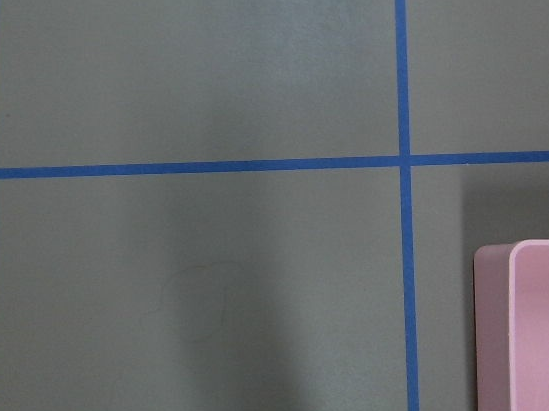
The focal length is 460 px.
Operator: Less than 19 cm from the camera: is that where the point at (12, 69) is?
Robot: no
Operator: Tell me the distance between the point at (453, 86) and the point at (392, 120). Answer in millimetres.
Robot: approx 65 mm
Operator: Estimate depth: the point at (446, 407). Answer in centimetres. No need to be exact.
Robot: That's 41 cm.
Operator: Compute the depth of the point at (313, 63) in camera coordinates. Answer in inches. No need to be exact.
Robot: Somewhere near 17 in.
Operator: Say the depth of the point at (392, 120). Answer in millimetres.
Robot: That's 426 mm.
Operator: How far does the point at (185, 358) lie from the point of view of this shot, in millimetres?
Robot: It's roughly 435 mm from the lens.
